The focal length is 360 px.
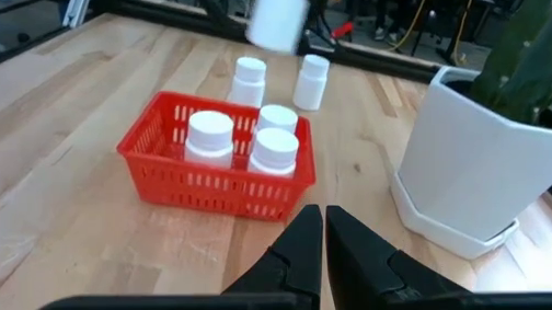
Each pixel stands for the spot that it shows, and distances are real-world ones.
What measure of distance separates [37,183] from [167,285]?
151 millimetres

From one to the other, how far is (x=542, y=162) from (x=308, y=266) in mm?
274

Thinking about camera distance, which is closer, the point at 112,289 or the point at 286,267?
the point at 286,267

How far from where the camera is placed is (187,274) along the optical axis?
25.9cm

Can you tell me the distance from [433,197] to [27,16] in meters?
3.38

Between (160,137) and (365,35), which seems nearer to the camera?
(160,137)

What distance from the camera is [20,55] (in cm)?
48.8

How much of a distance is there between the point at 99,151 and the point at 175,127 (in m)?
0.08

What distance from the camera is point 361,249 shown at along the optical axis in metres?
0.07

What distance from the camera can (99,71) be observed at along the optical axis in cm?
49.1

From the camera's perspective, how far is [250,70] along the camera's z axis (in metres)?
0.42

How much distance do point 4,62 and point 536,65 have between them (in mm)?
574

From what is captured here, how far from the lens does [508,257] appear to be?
336 millimetres

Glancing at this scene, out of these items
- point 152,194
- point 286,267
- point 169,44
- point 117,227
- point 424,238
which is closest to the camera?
point 286,267

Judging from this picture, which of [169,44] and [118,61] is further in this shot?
[169,44]

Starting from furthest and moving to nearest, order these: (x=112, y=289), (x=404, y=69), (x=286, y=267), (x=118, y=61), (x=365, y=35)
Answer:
(x=365, y=35) > (x=404, y=69) > (x=118, y=61) > (x=112, y=289) > (x=286, y=267)

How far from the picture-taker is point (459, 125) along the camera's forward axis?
0.28 metres

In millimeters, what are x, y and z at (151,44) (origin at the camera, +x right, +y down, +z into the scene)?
(-205, -183, 609)

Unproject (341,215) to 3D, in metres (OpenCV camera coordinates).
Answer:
(0.018, 0.016, 0.095)

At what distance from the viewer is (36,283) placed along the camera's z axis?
0.23 metres

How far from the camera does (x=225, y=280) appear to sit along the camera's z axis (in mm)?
260

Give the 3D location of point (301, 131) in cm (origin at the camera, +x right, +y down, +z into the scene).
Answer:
(2.6, -2.3, 35.6)

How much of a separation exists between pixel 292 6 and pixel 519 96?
7.60 inches
